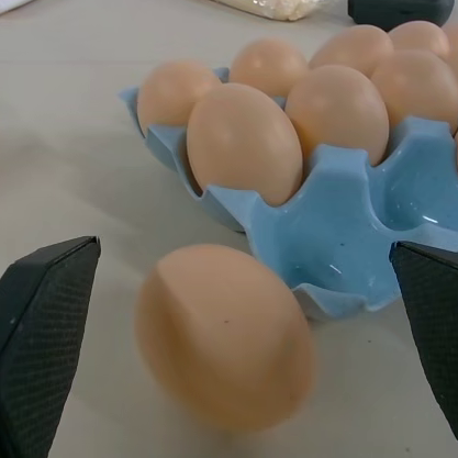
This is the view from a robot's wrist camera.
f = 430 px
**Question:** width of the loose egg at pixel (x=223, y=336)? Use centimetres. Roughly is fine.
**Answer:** about 5 centimetres

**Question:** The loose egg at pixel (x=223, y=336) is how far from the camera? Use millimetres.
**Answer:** about 96 millimetres

